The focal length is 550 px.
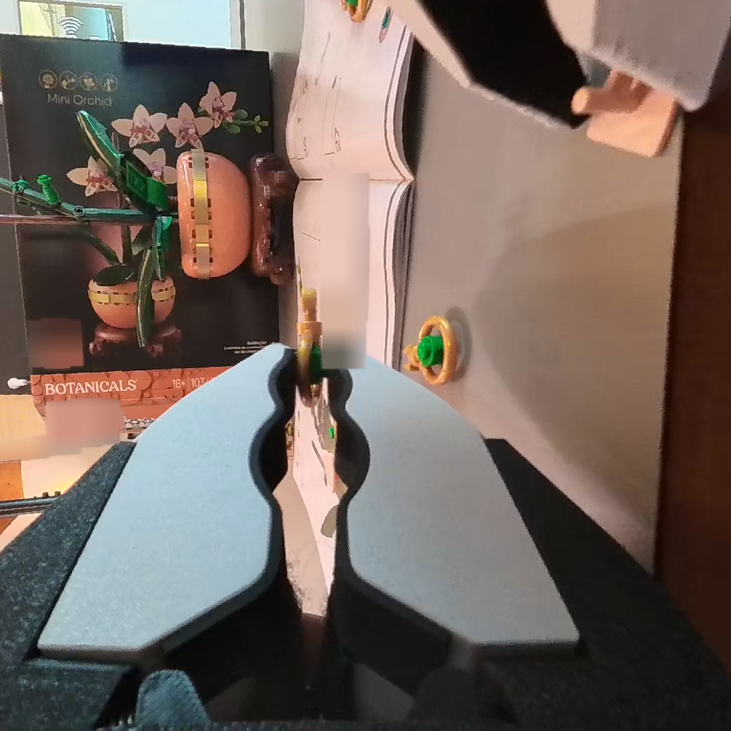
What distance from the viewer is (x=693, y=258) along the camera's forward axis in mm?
85

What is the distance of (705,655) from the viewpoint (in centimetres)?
6.5

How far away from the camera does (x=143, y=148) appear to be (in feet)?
1.30

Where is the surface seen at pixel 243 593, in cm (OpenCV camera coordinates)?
(-1.6, 2.9, 6.7)

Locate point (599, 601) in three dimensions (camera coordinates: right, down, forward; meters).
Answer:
(0.028, 0.030, 0.070)

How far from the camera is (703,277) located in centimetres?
8.5

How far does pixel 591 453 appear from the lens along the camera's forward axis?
0.330 feet

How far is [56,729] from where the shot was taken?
2.02 inches

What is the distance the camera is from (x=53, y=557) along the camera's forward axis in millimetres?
69

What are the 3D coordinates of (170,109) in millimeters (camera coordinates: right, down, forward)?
(-149, -189, 400)

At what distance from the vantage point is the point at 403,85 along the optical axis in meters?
0.16

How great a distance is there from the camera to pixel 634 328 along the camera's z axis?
0.09 metres
